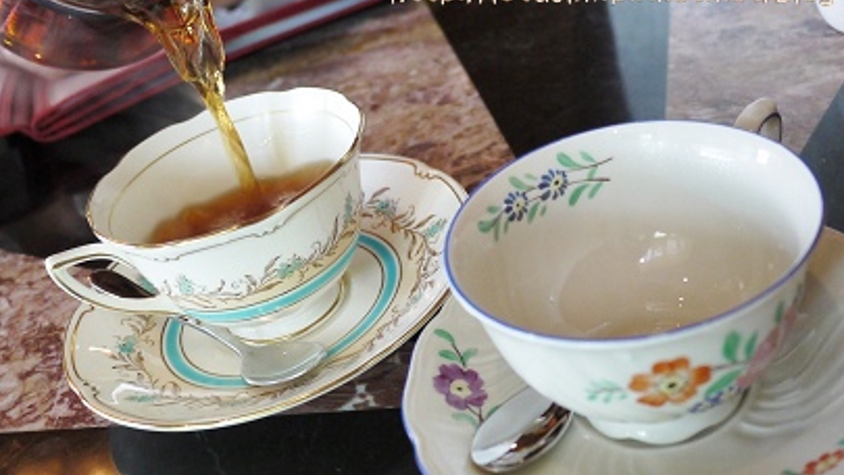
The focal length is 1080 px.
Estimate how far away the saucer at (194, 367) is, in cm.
38.7
